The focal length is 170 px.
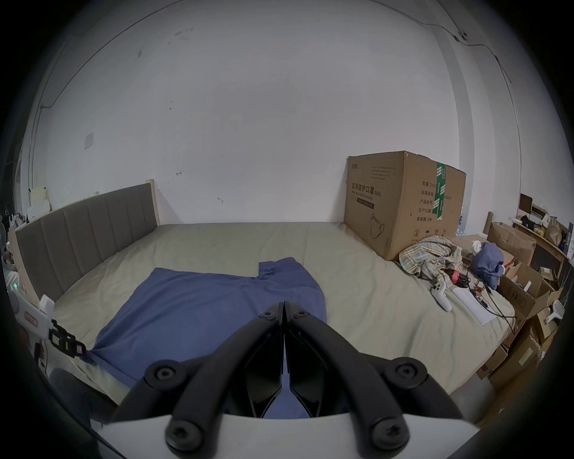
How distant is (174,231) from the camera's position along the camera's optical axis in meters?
1.005

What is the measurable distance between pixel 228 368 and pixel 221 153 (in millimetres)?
1236

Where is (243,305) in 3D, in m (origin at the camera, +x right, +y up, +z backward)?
(-0.123, -0.214, -0.441)

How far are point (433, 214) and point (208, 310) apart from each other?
995 millimetres

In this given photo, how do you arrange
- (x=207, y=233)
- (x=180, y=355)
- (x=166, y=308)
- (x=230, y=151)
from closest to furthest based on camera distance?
(x=180, y=355)
(x=166, y=308)
(x=207, y=233)
(x=230, y=151)

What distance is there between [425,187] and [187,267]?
108.1cm

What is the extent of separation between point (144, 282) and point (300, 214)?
1.033m

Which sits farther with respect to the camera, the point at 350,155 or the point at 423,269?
the point at 350,155

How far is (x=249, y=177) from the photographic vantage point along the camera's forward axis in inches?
44.03

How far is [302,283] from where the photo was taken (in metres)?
0.532

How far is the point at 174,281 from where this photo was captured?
50.6 cm

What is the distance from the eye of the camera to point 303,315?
3.31 inches

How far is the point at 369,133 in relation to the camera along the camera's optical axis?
1.035 metres

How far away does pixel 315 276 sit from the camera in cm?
59.5

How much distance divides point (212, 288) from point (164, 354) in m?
0.269

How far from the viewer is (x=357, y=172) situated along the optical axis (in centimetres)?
98.2

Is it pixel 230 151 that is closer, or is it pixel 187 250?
pixel 187 250

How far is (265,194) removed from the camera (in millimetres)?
1167

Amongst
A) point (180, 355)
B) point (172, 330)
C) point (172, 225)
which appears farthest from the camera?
point (172, 225)

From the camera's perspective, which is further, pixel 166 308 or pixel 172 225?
pixel 172 225

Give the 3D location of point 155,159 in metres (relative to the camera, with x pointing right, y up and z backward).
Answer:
(-1.039, 0.557, -1.001)

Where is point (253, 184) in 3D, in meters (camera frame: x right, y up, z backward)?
(-0.232, 0.315, -1.137)

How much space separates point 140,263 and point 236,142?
93.6 cm
